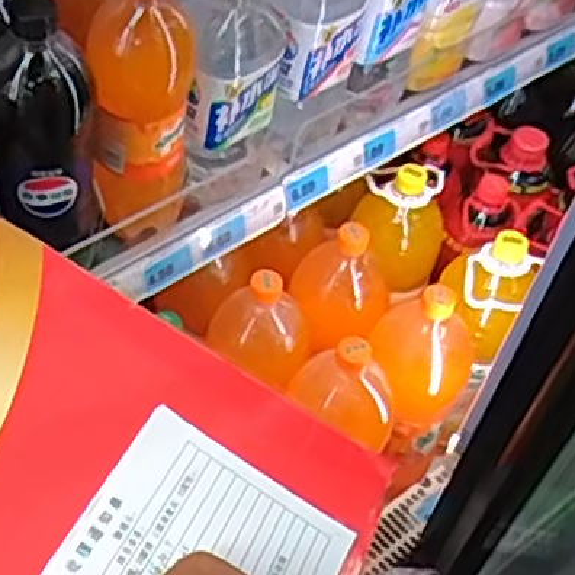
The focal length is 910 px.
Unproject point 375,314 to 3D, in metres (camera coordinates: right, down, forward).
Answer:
(0.091, 0.028, 0.985)

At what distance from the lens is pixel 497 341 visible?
972 mm

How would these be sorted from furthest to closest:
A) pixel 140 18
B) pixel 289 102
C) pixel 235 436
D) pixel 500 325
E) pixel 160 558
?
pixel 500 325 > pixel 289 102 > pixel 140 18 > pixel 235 436 > pixel 160 558

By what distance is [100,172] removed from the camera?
2.434 feet

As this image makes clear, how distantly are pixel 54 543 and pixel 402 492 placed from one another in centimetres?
79.9

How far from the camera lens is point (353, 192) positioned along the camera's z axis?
1023mm

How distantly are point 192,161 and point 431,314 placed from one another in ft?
0.890

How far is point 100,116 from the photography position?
2.311ft

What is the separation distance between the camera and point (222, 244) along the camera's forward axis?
0.863m

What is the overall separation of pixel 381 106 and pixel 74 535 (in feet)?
2.382

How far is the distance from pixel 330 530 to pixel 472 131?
2.866ft

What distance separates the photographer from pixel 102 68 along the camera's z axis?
2.154ft

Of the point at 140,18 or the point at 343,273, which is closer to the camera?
the point at 140,18

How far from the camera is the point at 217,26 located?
716 mm

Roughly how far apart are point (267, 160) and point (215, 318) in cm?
17.6

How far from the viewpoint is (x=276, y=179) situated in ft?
2.906

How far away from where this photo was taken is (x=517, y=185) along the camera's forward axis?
1.147m

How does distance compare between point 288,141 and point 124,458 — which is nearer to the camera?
point 124,458

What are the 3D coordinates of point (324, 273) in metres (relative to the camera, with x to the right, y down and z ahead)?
(0.039, -0.015, 1.005)

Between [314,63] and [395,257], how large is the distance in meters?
0.353

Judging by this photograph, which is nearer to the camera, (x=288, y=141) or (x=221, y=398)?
(x=221, y=398)

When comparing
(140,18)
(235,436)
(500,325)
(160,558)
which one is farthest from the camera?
(500,325)

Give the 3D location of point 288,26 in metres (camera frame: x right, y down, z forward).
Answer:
(0.000, -0.218, 0.768)
